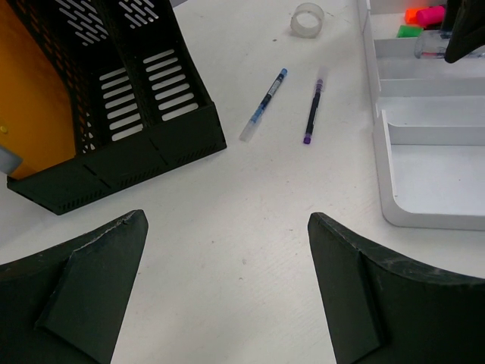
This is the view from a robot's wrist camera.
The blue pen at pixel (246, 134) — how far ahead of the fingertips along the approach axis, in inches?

Roughly 9.4 inches.

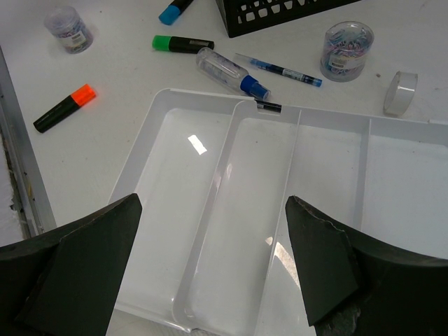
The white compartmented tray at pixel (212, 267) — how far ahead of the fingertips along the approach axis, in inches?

Roughly 1.1 inches.

